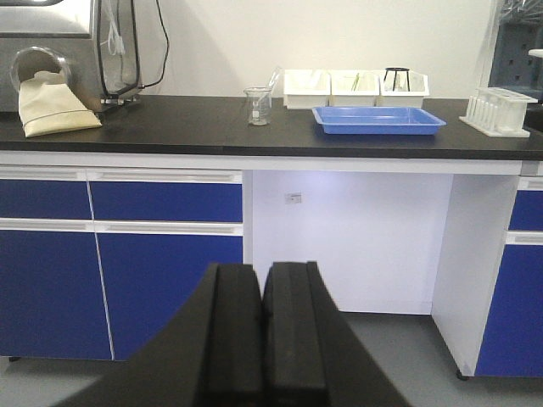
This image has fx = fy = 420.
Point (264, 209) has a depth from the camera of 1.45 m.
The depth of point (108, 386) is 0.06 m.
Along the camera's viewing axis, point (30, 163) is 1.04 m out.
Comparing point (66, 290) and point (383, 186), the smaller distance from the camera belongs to point (66, 290).
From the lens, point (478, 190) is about 1.19 m away.
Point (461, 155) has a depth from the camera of 0.97 m.
